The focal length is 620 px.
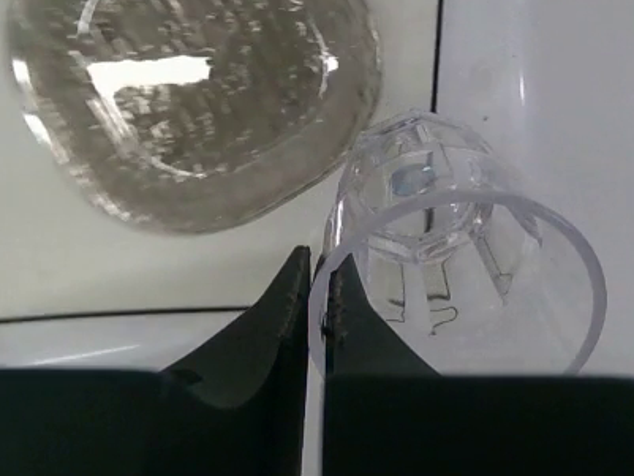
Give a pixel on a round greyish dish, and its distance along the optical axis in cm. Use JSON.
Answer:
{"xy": [190, 64], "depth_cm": 27.3}

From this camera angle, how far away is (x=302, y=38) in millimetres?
280

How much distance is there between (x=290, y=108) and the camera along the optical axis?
0.286 m

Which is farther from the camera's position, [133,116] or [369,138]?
[369,138]

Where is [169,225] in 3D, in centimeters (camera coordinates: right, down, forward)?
(-6.8, -0.6, 29.2)

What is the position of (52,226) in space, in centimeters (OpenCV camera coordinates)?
(-11.9, -0.5, 28.7)

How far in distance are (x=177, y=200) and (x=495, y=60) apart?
0.180 metres

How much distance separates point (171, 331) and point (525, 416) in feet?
0.985

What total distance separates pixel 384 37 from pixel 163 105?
0.359ft

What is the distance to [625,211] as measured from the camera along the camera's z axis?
363 millimetres

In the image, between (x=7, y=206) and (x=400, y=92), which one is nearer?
(x=7, y=206)

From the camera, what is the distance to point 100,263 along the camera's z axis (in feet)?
0.979

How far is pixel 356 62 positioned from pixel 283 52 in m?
0.035

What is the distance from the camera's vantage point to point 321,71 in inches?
11.24

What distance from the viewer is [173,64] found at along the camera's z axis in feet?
0.892

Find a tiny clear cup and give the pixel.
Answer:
(475, 261)

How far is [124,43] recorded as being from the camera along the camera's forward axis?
0.868 feet

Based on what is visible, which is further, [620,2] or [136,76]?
[620,2]

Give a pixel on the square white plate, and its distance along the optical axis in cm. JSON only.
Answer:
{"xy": [0, 230], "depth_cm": 28.5}

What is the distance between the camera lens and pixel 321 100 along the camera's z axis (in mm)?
289
